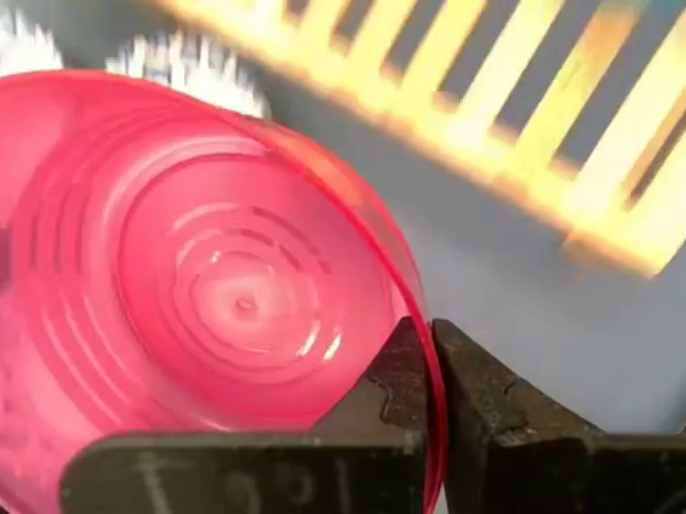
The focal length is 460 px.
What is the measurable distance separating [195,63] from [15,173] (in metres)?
0.298

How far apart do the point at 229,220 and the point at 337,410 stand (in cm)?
8.7

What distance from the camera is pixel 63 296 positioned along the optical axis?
6.10 inches

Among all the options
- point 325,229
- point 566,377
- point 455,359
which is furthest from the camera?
point 566,377

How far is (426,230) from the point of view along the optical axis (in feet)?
1.229

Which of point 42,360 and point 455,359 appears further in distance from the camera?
point 42,360

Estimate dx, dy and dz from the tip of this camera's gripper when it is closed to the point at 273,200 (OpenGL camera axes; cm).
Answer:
(-3.8, 3.5, -2.4)

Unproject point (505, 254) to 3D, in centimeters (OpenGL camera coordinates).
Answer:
(12.8, 0.2, -35.7)

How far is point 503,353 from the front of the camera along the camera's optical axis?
355 millimetres

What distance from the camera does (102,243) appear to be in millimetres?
150

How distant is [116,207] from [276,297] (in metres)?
0.055

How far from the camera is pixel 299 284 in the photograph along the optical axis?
140mm

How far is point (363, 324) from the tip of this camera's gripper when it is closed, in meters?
0.030

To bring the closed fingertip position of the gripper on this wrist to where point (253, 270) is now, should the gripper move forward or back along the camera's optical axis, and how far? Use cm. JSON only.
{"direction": "forward", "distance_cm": 3.4}

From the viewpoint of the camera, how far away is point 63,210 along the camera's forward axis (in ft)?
0.474

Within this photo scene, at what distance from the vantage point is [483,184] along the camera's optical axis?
0.363 metres

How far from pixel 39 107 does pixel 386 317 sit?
10.5cm

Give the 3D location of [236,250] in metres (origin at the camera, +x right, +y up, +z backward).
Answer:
(-0.031, 0.002, -0.141)

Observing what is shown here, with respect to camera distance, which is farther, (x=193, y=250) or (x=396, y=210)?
(x=396, y=210)

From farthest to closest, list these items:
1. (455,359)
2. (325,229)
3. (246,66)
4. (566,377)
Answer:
(246,66) → (566,377) → (325,229) → (455,359)

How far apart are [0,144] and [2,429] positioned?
86 mm

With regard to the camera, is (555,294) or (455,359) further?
(555,294)

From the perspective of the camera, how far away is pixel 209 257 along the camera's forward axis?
144 mm

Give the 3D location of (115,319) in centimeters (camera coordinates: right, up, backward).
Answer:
(-7.5, -2.1, -15.8)

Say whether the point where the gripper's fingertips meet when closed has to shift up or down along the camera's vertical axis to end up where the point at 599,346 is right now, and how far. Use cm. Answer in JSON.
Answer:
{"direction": "down", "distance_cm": 4.9}

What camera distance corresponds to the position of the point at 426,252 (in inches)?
14.73

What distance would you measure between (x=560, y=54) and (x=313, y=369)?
13.09 inches
